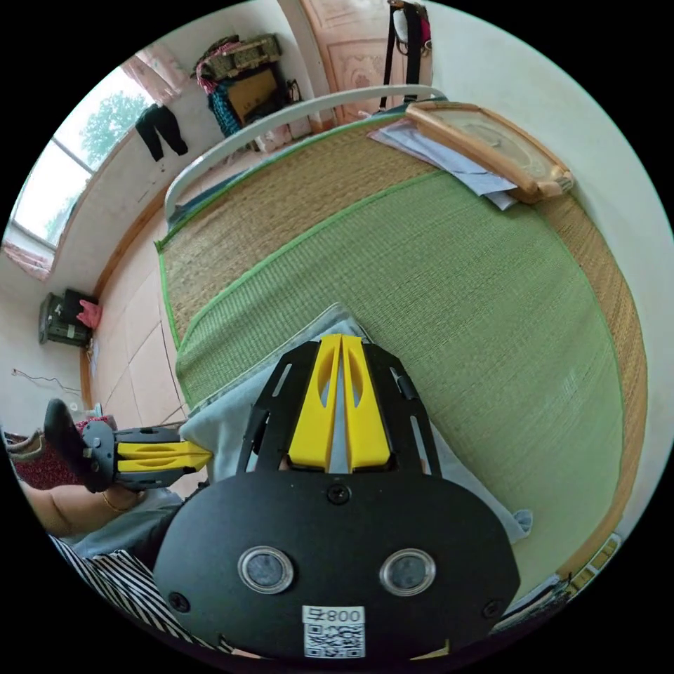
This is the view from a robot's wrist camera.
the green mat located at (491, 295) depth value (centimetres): 23.3
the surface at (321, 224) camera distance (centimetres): 27.7
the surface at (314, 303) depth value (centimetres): 25.4
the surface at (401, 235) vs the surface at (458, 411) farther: surface at (401, 235)
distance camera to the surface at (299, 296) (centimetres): 25.8
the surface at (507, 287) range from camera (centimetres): 23.2
